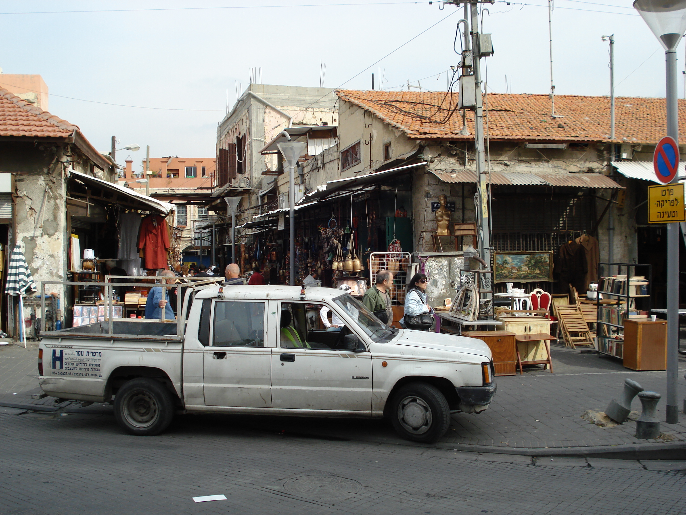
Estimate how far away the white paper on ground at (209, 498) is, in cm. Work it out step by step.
Endpoints: (193, 499), (225, 496)
Actual size: about 26.3 cm
Size in pixels = sqrt((225 - 193)^2 + (499 - 496)^2) = 32 px
Focal length: about 550 px
Distance = focal length * actual size / size in pixels = 550 * 26.3 / 32 = 452.0 cm
